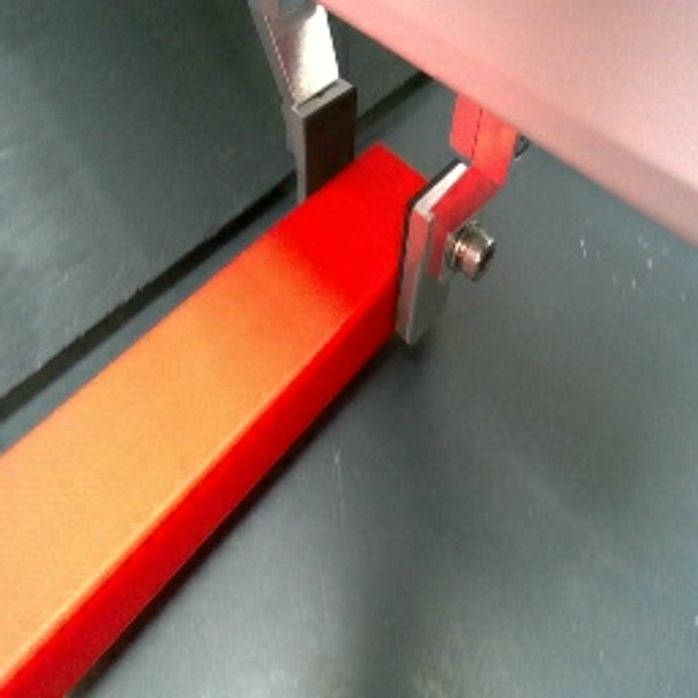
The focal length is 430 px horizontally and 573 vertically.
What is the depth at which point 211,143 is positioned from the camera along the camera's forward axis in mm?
173

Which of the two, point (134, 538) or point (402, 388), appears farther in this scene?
point (402, 388)

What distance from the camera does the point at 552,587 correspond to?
11.5cm

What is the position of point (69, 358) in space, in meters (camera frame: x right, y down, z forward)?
(-0.098, 0.002, 0.154)

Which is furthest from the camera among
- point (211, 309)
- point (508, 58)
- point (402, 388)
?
point (402, 388)

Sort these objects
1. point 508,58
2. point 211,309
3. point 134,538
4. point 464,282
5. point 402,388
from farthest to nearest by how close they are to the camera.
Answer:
point 464,282 → point 402,388 → point 211,309 → point 134,538 → point 508,58

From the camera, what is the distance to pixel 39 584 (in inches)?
3.51

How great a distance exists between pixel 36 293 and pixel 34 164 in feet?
0.107

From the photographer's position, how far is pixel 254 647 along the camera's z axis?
0.111m

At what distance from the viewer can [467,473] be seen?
5.17 inches

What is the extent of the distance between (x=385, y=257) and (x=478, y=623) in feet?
0.261

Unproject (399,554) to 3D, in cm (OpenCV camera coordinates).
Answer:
(1.7, 4.3, 12.1)

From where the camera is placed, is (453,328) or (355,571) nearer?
(355,571)

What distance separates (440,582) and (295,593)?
0.040 m

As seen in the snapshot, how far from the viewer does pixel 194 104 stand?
169 mm

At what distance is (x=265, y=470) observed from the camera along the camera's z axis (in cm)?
12.1

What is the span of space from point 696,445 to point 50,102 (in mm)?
229

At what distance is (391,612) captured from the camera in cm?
11.4

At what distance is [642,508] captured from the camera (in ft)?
0.406

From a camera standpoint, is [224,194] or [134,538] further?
[224,194]

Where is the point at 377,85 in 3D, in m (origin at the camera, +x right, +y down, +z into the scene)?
(0.018, -0.100, 0.213)

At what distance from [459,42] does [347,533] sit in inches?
3.86

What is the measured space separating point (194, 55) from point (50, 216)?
72mm
